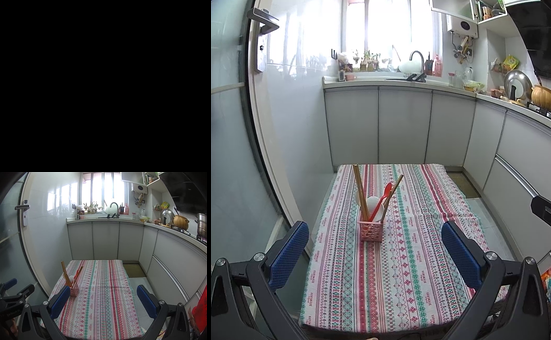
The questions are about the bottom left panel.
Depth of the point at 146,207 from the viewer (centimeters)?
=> 124.5 centimetres
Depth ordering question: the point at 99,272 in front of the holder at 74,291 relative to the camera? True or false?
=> false
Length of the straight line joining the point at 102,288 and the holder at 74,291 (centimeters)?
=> 21.1 centimetres
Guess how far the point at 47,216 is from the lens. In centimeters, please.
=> 57.2 centimetres
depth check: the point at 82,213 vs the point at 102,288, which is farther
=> the point at 82,213
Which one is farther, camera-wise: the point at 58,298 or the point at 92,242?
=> the point at 92,242
